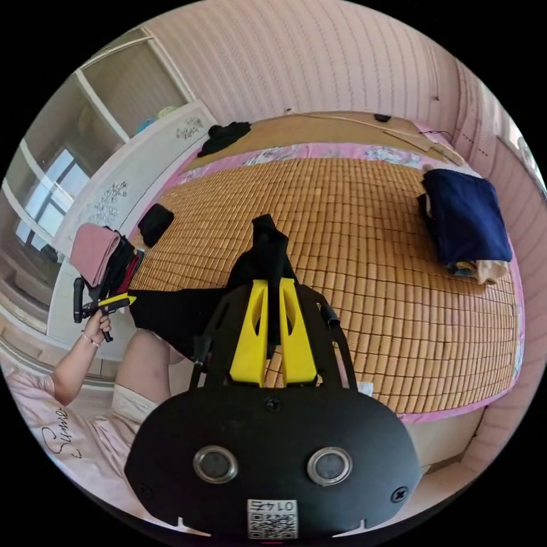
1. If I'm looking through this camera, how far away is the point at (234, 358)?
0.064 m.
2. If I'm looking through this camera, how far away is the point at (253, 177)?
0.559 m.
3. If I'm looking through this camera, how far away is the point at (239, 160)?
0.676 m.
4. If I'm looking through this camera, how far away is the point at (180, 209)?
0.630 m.
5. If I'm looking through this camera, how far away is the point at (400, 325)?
0.254 m.
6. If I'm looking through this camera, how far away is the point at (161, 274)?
0.481 m.
